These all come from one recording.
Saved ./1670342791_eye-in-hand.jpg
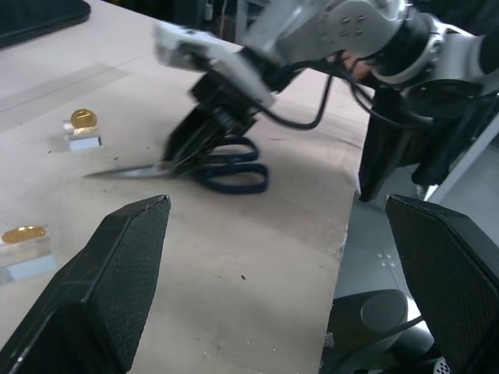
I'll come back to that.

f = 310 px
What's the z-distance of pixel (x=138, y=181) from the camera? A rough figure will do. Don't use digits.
two hundred eighty-three millimetres
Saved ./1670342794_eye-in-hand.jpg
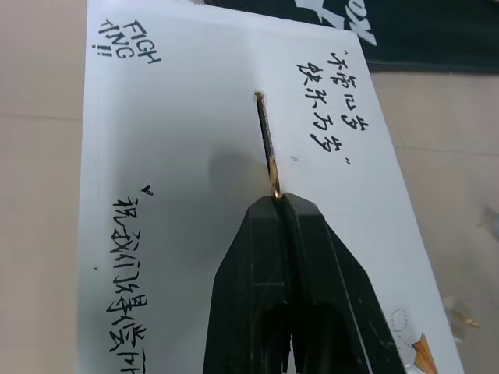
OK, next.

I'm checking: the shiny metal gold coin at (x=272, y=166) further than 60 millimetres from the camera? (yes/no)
yes
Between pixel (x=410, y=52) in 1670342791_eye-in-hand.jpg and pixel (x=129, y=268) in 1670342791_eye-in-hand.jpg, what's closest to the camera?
pixel (x=129, y=268) in 1670342791_eye-in-hand.jpg
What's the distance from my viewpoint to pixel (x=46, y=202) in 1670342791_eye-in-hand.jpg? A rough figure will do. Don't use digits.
two hundred forty-nine millimetres
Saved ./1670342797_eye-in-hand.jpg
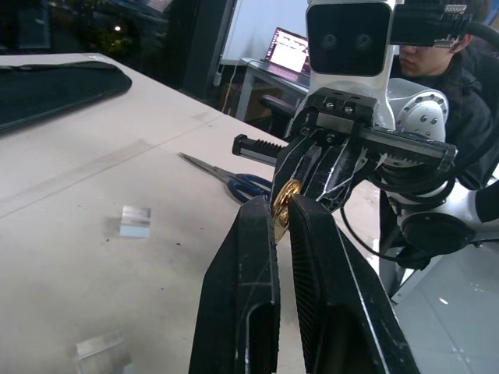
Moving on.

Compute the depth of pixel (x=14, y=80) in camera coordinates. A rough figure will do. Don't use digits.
four hundred forty-two millimetres
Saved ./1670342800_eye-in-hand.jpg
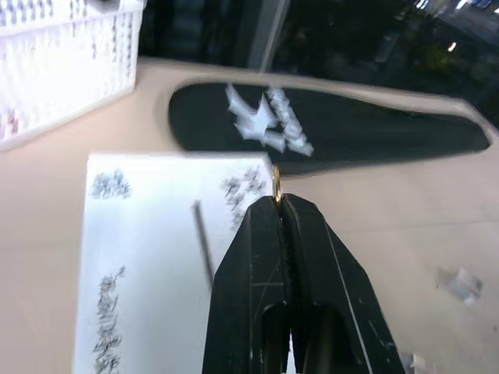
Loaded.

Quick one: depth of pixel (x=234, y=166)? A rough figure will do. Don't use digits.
two hundred fourteen millimetres
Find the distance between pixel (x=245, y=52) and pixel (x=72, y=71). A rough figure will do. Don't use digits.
six hundred eighty-seven millimetres
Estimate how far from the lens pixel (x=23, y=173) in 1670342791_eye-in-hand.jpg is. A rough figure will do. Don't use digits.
two hundred sixty-seven millimetres
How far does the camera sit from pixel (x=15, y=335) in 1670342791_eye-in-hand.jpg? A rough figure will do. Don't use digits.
fifty-two millimetres
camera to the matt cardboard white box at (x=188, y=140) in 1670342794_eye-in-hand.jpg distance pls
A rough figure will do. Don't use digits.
one hundred ten millimetres
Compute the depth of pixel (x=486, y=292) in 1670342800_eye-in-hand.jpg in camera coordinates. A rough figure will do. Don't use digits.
three hundred seventy-two millimetres
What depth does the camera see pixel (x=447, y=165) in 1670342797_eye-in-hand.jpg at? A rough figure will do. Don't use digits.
one hundred forty-two millimetres
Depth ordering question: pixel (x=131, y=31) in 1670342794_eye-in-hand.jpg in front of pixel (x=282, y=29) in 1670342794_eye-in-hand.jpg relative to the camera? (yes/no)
yes
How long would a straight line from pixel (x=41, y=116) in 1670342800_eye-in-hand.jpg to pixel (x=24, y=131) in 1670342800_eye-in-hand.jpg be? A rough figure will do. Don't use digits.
twenty-five millimetres
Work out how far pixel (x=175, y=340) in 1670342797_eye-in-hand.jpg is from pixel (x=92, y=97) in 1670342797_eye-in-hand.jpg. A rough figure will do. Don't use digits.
four hundred thirty millimetres
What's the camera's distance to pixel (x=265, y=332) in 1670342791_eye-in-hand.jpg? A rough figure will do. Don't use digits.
two hundred six millimetres
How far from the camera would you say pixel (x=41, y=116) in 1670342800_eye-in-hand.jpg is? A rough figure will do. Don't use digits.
three hundred forty-four millimetres
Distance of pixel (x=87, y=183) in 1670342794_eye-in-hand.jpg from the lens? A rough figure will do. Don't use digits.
ninety-seven millimetres
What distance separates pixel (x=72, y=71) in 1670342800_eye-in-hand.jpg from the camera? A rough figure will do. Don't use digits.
three hundred forty-five millimetres
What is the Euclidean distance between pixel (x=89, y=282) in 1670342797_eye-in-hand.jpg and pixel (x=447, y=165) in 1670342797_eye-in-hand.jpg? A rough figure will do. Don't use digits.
two hundred seventy-four millimetres
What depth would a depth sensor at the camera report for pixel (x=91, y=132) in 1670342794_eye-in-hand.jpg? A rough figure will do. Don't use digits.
one hundred three millimetres
